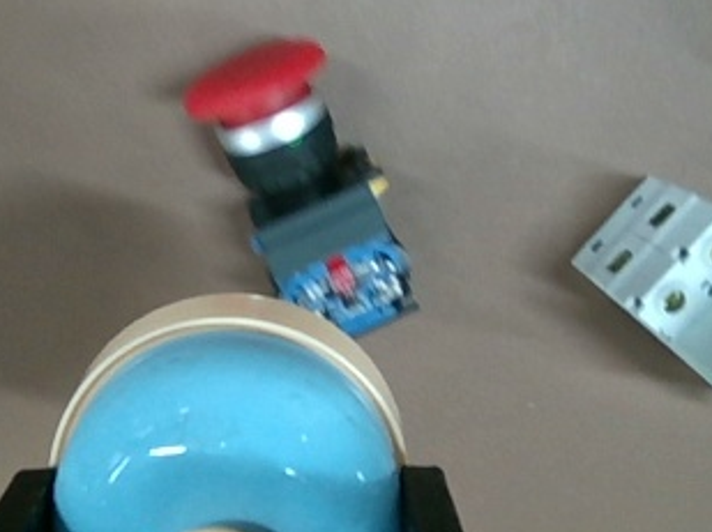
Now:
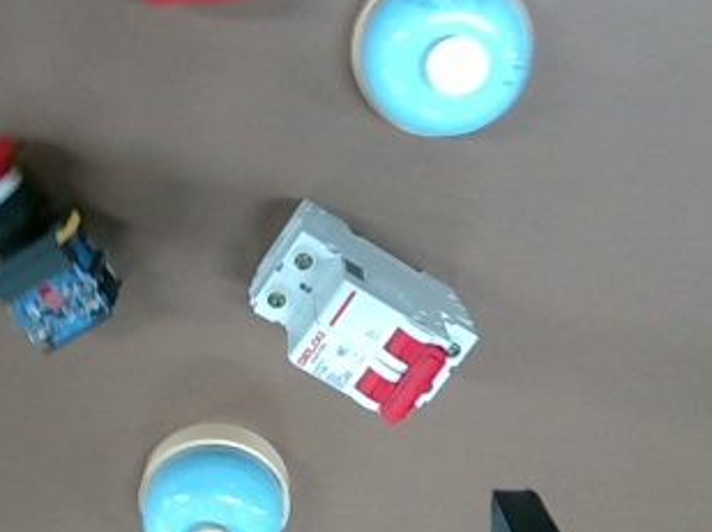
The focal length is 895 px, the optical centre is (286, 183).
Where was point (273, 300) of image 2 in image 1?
[671, 301]
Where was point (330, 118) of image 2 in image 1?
[702, 76]
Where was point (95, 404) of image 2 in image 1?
hidden
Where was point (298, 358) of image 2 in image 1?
out of view
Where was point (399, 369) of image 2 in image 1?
out of view
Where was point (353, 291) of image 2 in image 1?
out of view
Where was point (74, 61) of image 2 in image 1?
out of view
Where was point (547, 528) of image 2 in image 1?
on the gripper
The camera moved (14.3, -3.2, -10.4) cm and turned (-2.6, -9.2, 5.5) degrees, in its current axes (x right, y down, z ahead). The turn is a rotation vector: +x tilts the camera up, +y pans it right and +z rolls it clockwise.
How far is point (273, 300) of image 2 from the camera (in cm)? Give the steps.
Match in image 1: (671, 301)
Lens distortion: small
Without the rotation = (671, 301) rotated by (2.6, 9.2, -5.5) degrees = (862, 221)
Parallax in x = 862 - 273 = 589 px
Pixels from centre = 862 - 286 = 576 px
Depth = (focal length * move right - pixels from centre * move ahead) / parallax = (895 * 14.3 - 576 * (-10.4)) / 589 = (12798.5 - (-5990.4)) / 589 = 18788.9 / 589 = 31.9 cm
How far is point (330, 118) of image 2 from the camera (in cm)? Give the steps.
Match in image 1: (702, 76)
Lens distortion: small
Without the rotation = (702, 76) rotated by (2.6, 9.2, -5.5) degrees = (881, -29)
Parallax in x = 881 - 330 = 551 px
Pixels from centre = 881 - 286 = 595 px
Depth = (focal length * move right - pixels from centre * move ahead) / parallax = (895 * 14.3 - 595 * (-10.4)) / 551 = (12798.5 - (-6188)) / 551 = 18986.5 / 551 = 34.5 cm
